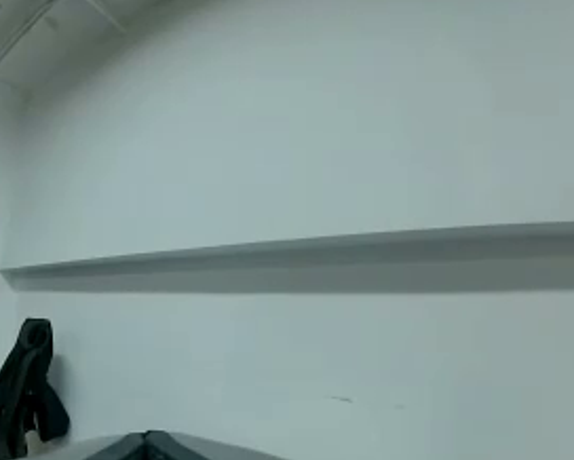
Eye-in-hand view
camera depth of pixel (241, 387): 108 cm.
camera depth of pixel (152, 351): 123 cm.
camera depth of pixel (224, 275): 123 cm.
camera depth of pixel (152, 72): 152 cm.
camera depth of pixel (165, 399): 114 cm.
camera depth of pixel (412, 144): 99 cm.
